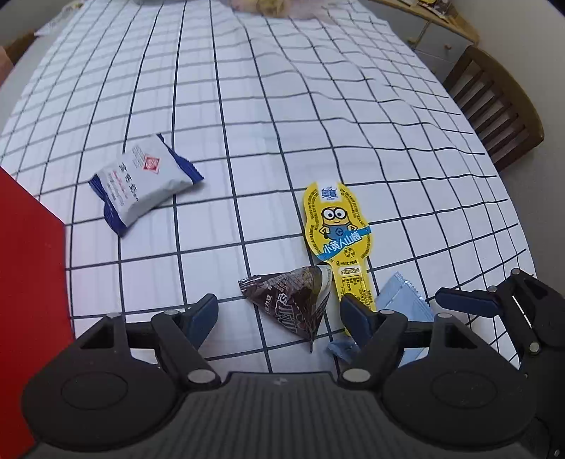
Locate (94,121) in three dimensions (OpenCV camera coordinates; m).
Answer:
(-0.191, -0.117, 0.205)

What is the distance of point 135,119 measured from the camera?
0.212 m

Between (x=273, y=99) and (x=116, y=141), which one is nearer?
(x=116, y=141)

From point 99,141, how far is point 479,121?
110.4cm

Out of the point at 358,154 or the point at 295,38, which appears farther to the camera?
the point at 295,38

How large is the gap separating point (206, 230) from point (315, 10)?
0.475 meters

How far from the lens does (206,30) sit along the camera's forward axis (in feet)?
0.939

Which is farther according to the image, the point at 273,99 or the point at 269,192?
the point at 273,99

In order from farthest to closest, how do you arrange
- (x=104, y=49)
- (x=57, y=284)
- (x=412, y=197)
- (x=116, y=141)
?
(x=104, y=49) > (x=412, y=197) > (x=116, y=141) > (x=57, y=284)

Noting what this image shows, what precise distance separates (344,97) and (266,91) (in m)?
0.090

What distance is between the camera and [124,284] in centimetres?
16.2

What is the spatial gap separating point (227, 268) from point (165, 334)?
10.0 cm

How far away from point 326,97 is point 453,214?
0.185m

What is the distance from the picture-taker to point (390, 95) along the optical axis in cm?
28.5

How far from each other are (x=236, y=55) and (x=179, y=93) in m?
0.097

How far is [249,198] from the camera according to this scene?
20.2 cm

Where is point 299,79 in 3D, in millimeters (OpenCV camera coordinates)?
(22, -173, 258)

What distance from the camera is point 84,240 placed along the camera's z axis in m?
0.166

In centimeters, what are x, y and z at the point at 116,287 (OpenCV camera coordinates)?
(-11.6, 3.8, 16.0)

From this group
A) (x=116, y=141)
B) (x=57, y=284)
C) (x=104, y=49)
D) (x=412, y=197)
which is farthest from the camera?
(x=104, y=49)

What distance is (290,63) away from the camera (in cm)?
27.2

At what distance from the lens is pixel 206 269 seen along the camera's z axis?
6.97 inches

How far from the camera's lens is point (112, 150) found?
19.6 cm
